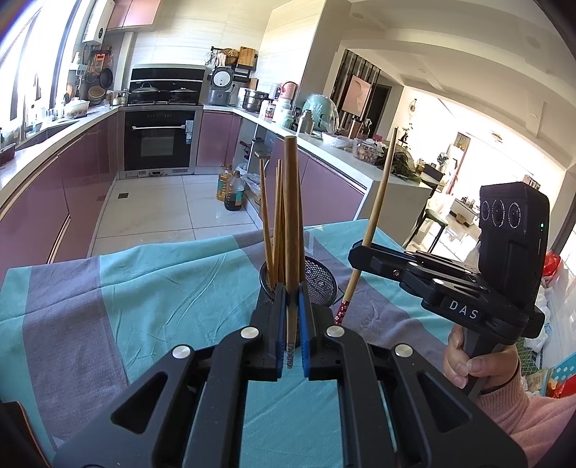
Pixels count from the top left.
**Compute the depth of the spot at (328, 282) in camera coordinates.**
25.2 centimeters

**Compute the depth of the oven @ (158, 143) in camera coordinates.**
185.1 centimeters

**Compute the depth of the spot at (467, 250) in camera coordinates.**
312.8 centimeters

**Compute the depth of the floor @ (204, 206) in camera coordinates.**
183.8 centimeters

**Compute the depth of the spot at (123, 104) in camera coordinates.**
150.9 centimeters

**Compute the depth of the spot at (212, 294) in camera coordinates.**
29.3 centimeters

